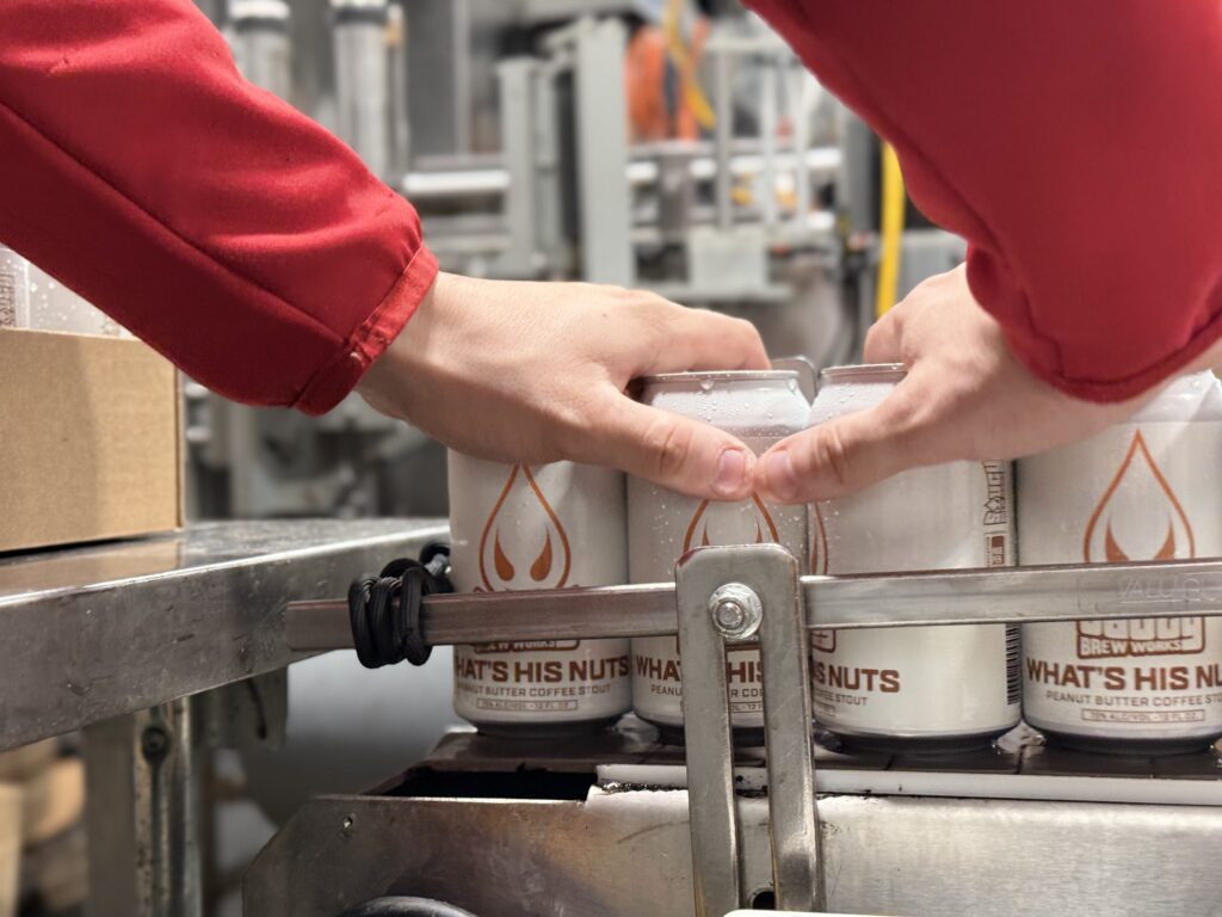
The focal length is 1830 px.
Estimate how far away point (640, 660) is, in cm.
61.8
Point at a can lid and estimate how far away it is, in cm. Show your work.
Location: (721, 376)
Edge pixels: (641, 379), (797, 373)
Size in the image = sqrt((797 - 641)^2 + (379 - 373)^2) = 156 px
Physical size ≈ 5.2 cm
Distance from the camera = focal length * physical size / size in the image = 1830 * 5.2 / 156 = 61.0 cm
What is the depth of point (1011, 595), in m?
0.542
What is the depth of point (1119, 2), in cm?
47.1
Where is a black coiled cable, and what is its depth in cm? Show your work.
Location: (396, 608)
Edge pixels: (362, 664), (436, 545)
Size in the image = sqrt((436 - 362)^2 + (664 - 545)^2) = 140 px
Physical size ≈ 4.6 cm
Distance from the camera = focal length * physical size / size in the image = 1830 * 4.6 / 140 = 60.1 cm
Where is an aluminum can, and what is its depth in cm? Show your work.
Location: (902, 541)
Edge pixels: (887, 364), (927, 750)
Size in the image = sqrt((927 - 887)^2 + (750 - 364)^2) = 388 px
Physical size ≈ 12.3 cm
Distance from the camera = focal length * physical size / size in the image = 1830 * 12.3 / 388 = 58.0 cm
